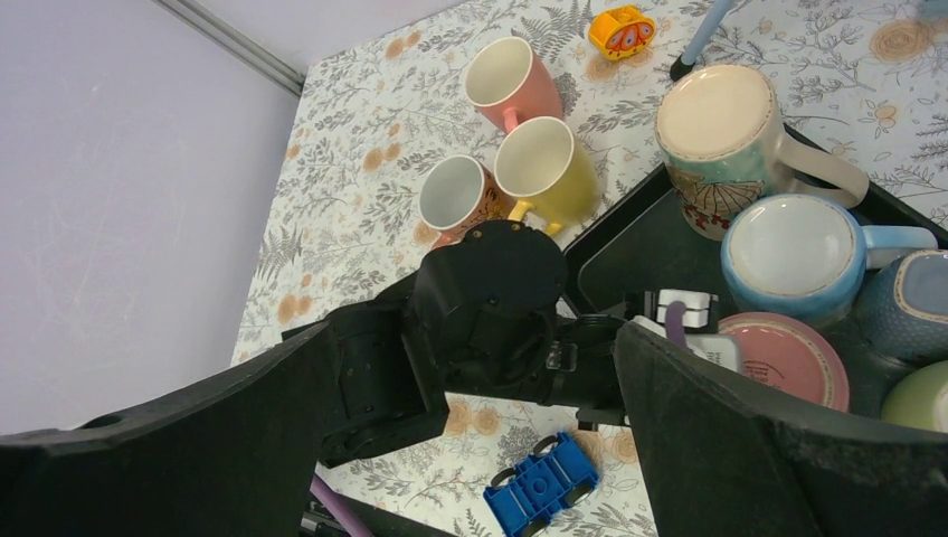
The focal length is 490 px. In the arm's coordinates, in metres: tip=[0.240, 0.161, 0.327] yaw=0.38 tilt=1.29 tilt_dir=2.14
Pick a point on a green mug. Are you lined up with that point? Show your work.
Green mug: at (922, 408)
Where the gripper would land if lowered vertically: (694, 409)
Gap right in the picture ≈ 0.130 m
Gap up in the picture ≈ -0.014 m
Picture right, in the arm's axes = (cos(yaw), sin(yaw)) = (cos(0.38), sin(0.38)) = (0.929, 0.371)
Picture up, in the arm's axes = (-sin(yaw), cos(yaw)) = (-0.371, 0.929)
Move = gap right · picture right + gap up · picture up = 0.130 · (0.929, 0.371) + (-0.014) · (-0.371, 0.929) = (0.126, 0.035) m
New position = tip + move = (0.240, 0.161) + (0.126, 0.035) = (0.366, 0.196) m
Length of the move = √(0.126² + 0.035²) = 0.131 m
Lined up (within 0.02 m)? 0.131 ≥ 0.02, so no
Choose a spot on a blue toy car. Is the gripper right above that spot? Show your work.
Blue toy car: at (540, 487)
Where the gripper would land if lowered vertically: (694, 409)
Gap right in the picture ≈ -0.132 m
Gap up in the picture ≈ -0.061 m
Picture right, in the arm's axes = (cos(yaw), sin(yaw)) = (cos(0.38), sin(0.38)) = (0.929, 0.371)
Picture up, in the arm's axes = (-sin(yaw), cos(yaw)) = (-0.371, 0.929)
Move = gap right · picture right + gap up · picture up = -0.132 · (0.929, 0.371) + (-0.061) · (-0.371, 0.929) = (-0.100, -0.106) m
New position = tip + move = (0.240, 0.161) + (-0.100, -0.106) = (0.140, 0.055) m
Length of the move = √((-0.100)² + (-0.106)²) = 0.146 m
Lined up (within 0.02 m)? 0.146 ≥ 0.02, so no
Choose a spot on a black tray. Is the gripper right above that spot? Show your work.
Black tray: at (626, 252)
Where the gripper would land if lowered vertically: (694, 409)
Gap right in the picture ≈ -0.040 m
Gap up in the picture ≈ 0.151 m
Picture right, in the arm's axes = (cos(yaw), sin(yaw)) = (cos(0.38), sin(0.38)) = (0.929, 0.371)
Picture up, in the arm's axes = (-sin(yaw), cos(yaw)) = (-0.371, 0.929)
Move = gap right · picture right + gap up · picture up = -0.040 · (0.929, 0.371) + 0.151 · (-0.371, 0.929) = (-0.093, 0.125) m
New position = tip + move = (0.240, 0.161) + (-0.093, 0.125) = (0.147, 0.286) m
Length of the move = √((-0.093)² + 0.125²) = 0.156 m
Lined up (within 0.02 m)? 0.156 ≥ 0.02, so no
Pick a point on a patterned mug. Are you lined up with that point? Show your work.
Patterned mug: at (720, 128)
Where the gripper would land if lowered vertically: (694, 409)
Gap right in the picture ≈ 0.068 m
Gap up in the picture ≈ 0.163 m
Picture right, in the arm's axes = (cos(yaw), sin(yaw)) = (cos(0.38), sin(0.38)) = (0.929, 0.371)
Picture up, in the arm's axes = (-sin(yaw), cos(yaw)) = (-0.371, 0.929)
Move = gap right · picture right + gap up · picture up = 0.068 · (0.929, 0.371) + 0.163 · (-0.371, 0.929) = (0.003, 0.177) m
New position = tip + move = (0.240, 0.161) + (0.003, 0.177) = (0.243, 0.338) m
Length of the move = √(0.003² + 0.177²) = 0.177 m
Lined up (within 0.02 m)? 0.177 ≥ 0.02, so no
